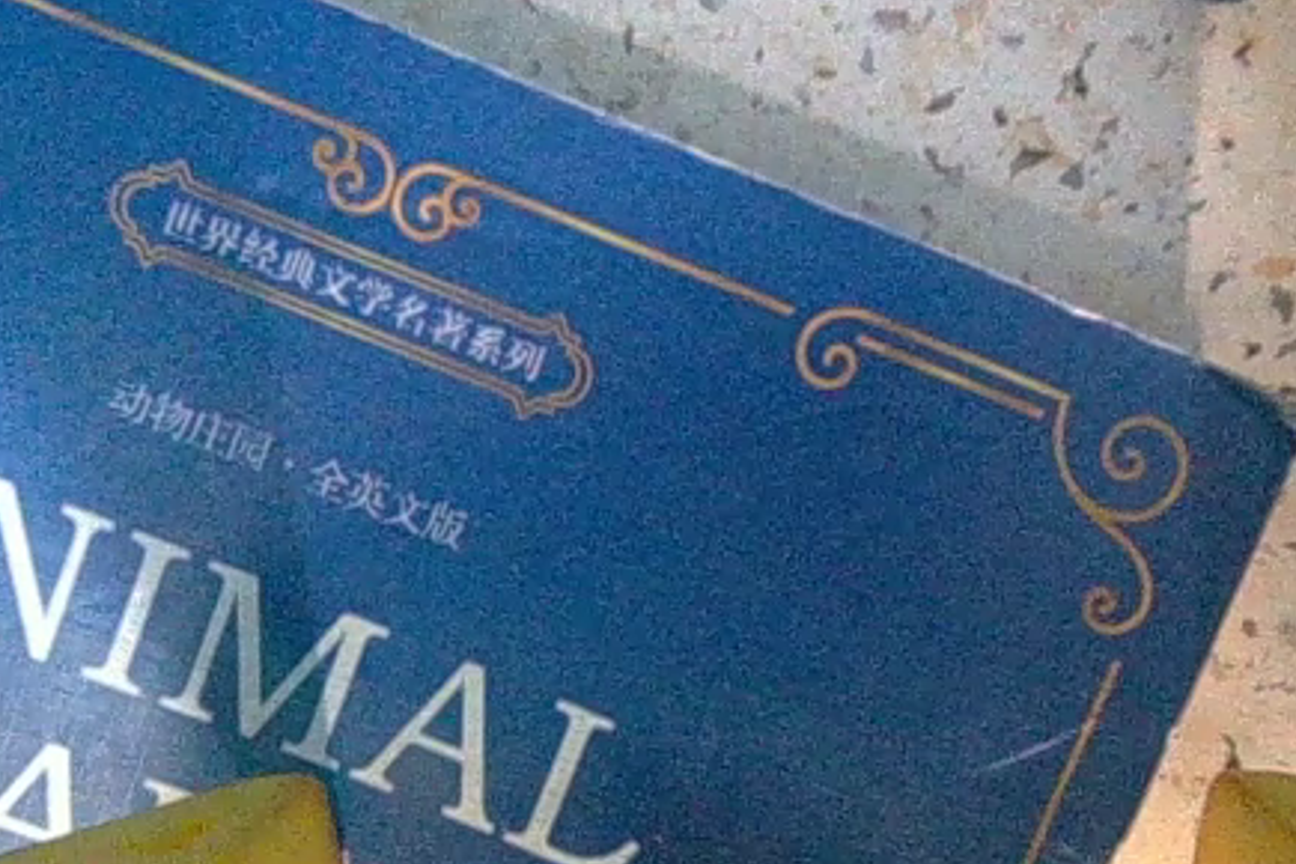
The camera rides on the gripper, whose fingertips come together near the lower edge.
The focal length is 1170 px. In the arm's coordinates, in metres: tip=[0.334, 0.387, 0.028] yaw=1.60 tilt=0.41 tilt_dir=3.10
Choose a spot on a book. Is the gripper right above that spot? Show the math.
Book: pixel (725, 582)
Spot straight below the gripper: (763, 830)
Gap right in the image ≈ -0.002 m
Gap up in the image ≈ 0.020 m
Image right, in the arm's axes = (cos(yaw), sin(yaw)) = (cos(1.60), sin(1.60)) = (-0.029, 1.000)
Image up, in the arm's axes = (-sin(yaw), cos(yaw)) = (-1.000, -0.029)
Move = gap right × image right + gap up × image up = -0.002 × (-0.029, 1.000) + 0.020 × (-1.000, -0.029) = (-0.020, -0.003) m
New position = tip + move = (0.334, 0.387) + (-0.020, -0.003) = (0.314, 0.384) m
Length of the move = √((-0.020)² + (-0.003)²) = 0.02022 m
Lined up (within 0.02 m)? 0.02022 ≥ 0.02, so no
